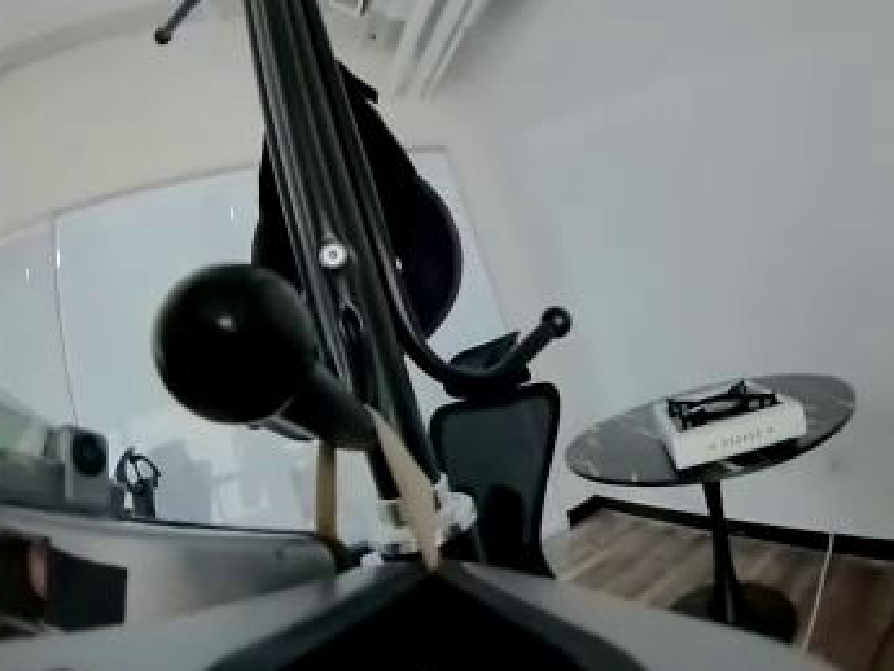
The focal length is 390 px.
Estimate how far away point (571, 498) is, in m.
2.118
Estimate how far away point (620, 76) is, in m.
1.314
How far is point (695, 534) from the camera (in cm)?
150.8
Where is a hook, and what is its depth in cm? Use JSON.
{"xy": [237, 348], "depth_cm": 4.9}
